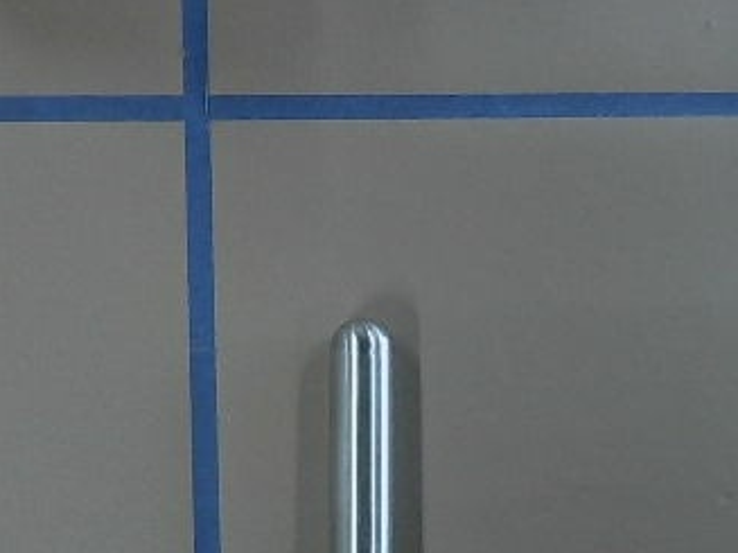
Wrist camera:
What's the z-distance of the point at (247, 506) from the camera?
Close to 40.1 centimeters.
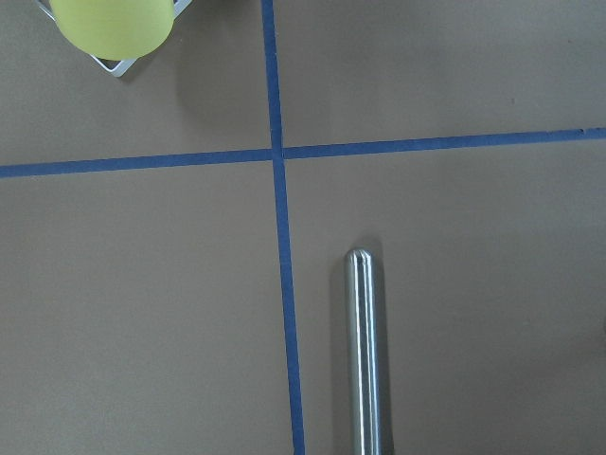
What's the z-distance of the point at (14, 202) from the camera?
Close to 36.5 centimeters.
